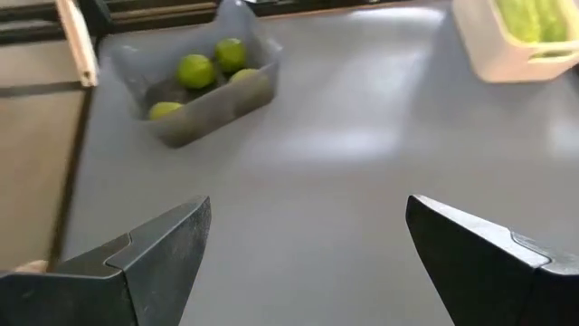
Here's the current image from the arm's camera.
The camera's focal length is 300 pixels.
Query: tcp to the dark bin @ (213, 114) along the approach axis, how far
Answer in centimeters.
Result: 28.8 cm more.
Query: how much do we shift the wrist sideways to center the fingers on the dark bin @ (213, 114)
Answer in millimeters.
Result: Estimate: 109 mm left.
